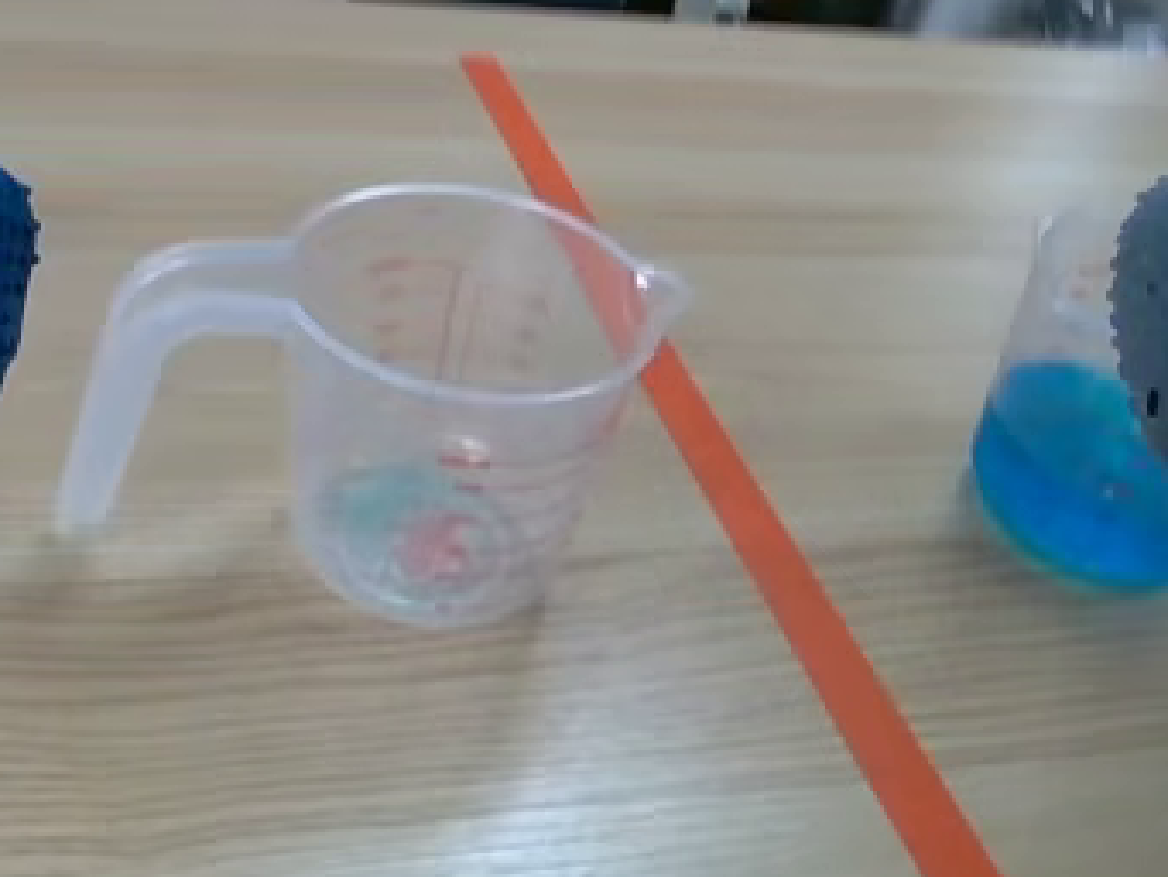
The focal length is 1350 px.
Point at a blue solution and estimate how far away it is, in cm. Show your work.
Pixel: (1070, 481)
Opposite edges: (1006, 375), (1150, 588)
Size in the image = √((1150 − 1006)² + (588 − 375)²) = 257 px
Real size ≈ 7.4 cm
Depth = focal length × real size / size in the image = 1350 × 7.4 / 257 = 38.9 cm
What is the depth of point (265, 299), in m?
0.306
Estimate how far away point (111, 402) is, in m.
0.324
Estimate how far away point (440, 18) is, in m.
0.694
